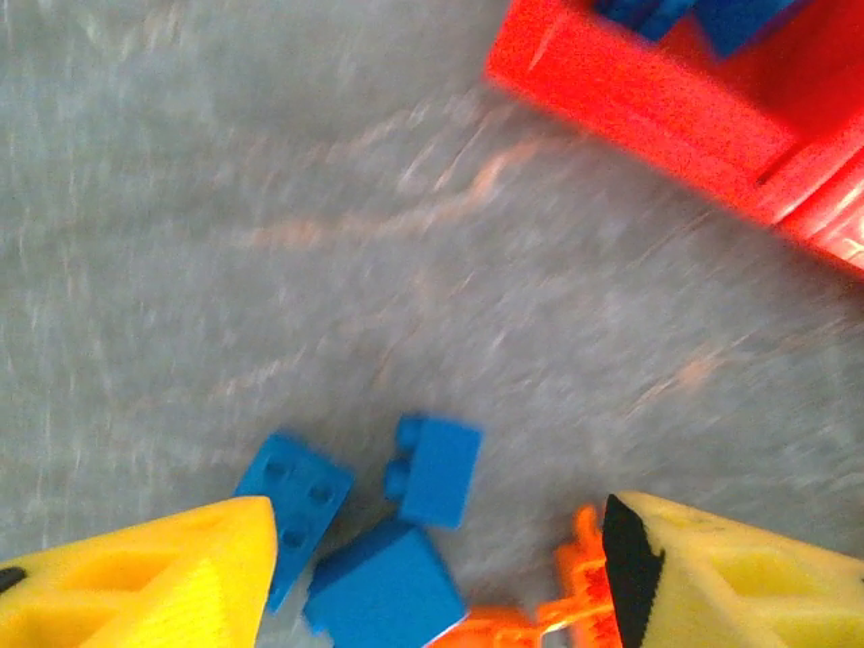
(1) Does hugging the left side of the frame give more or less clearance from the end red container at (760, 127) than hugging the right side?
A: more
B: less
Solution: A
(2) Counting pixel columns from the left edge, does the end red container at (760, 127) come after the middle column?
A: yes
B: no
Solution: A
